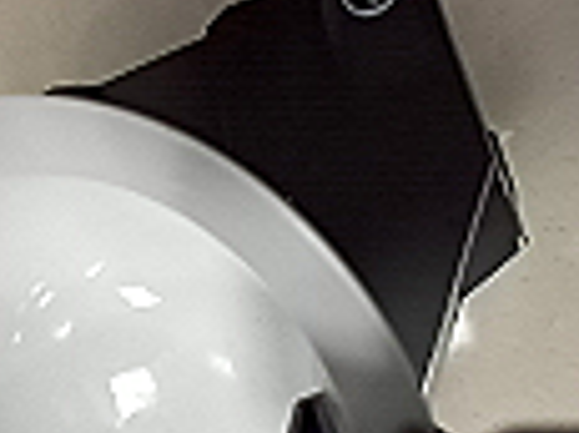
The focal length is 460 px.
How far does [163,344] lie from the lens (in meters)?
0.172

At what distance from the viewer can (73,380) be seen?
16.7cm

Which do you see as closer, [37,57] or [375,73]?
[375,73]

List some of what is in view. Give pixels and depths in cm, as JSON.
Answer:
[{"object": "glossy white bowl", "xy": [73, 309], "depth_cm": 17.2}]

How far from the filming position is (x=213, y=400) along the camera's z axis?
170 millimetres

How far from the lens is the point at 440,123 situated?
1.264 ft

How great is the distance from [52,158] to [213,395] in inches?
3.99

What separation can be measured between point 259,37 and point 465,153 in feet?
0.751

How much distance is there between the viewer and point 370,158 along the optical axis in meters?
0.399

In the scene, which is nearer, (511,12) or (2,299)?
(2,299)

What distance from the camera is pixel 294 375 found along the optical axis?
16.2 cm

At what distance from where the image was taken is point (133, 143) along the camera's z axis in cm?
13.5

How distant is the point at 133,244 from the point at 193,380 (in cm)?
5.6

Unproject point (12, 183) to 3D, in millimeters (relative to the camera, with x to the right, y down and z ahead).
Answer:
(-93, -11, 151)

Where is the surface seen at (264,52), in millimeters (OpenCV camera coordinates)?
(-25, -162, 448)

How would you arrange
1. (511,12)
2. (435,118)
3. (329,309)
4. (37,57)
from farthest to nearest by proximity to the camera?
1. (37,57)
2. (511,12)
3. (435,118)
4. (329,309)

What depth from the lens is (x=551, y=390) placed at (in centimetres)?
62.4

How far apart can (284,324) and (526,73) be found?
2.005 feet
